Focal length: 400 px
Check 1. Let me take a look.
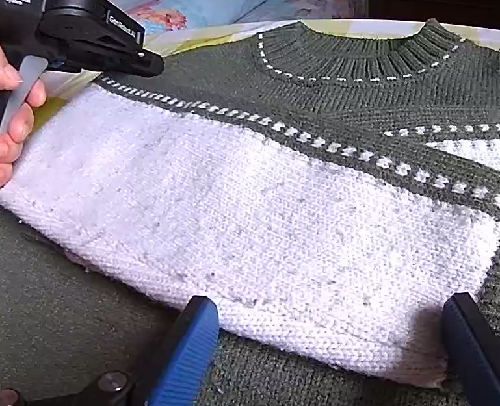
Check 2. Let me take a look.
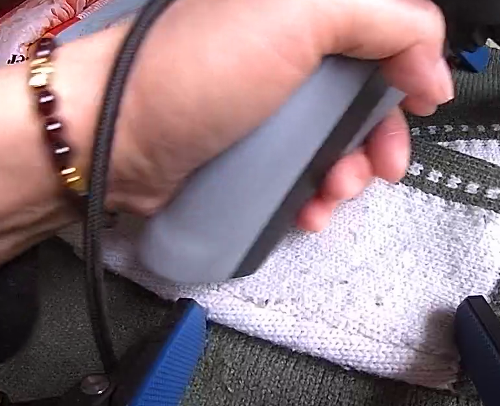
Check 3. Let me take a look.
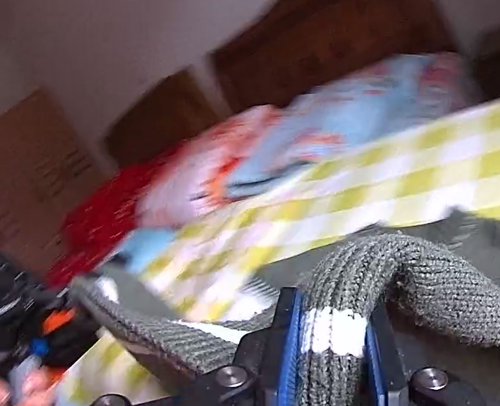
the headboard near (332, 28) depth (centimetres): 180.9
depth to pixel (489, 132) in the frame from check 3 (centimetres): 46.3
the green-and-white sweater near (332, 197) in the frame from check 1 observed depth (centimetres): 15.8
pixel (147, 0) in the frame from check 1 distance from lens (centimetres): 89.3
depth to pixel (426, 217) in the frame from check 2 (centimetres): 14.0
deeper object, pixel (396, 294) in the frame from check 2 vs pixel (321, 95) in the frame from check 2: pixel (396, 294) in the frame from check 2
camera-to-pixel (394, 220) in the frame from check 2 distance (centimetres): 14.4
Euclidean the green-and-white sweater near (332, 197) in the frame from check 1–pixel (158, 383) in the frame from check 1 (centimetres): 10.3
